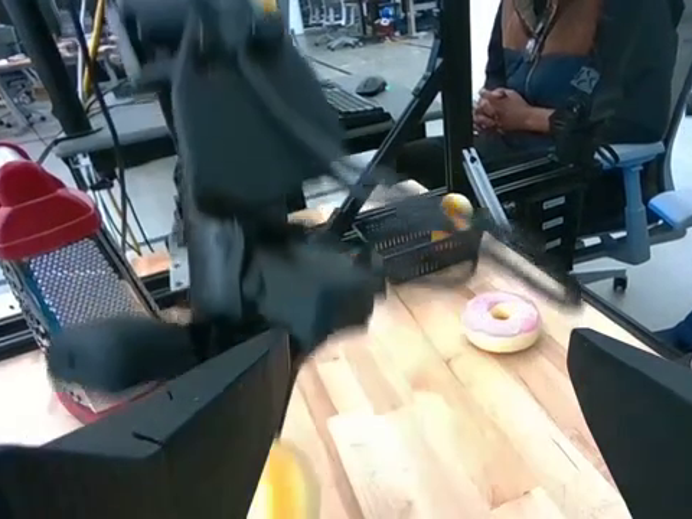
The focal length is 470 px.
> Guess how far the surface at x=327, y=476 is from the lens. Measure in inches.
It's roughly 15 in from the lens.
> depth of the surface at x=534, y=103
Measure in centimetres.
120 cm or so.
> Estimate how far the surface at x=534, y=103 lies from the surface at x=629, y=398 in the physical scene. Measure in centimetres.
128 cm
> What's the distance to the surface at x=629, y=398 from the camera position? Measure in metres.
Somewhere near 0.08 m.
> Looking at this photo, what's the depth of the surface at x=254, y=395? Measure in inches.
It's about 3 in away.
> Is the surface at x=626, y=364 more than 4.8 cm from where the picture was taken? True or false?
true
